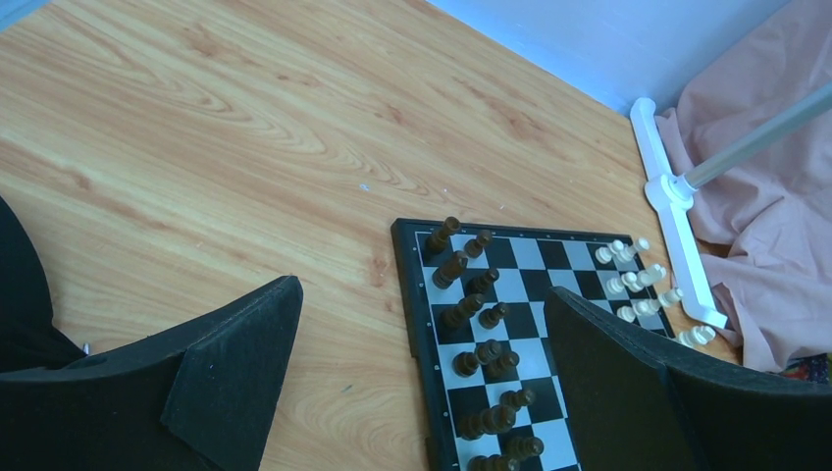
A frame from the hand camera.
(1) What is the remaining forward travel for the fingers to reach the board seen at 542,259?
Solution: The board: 6 inches.
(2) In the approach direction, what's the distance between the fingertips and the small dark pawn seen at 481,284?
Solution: 4 inches forward.
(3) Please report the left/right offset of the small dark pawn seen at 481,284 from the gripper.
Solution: It comes to 2 inches to the right.
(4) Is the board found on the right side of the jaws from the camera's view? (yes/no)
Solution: yes
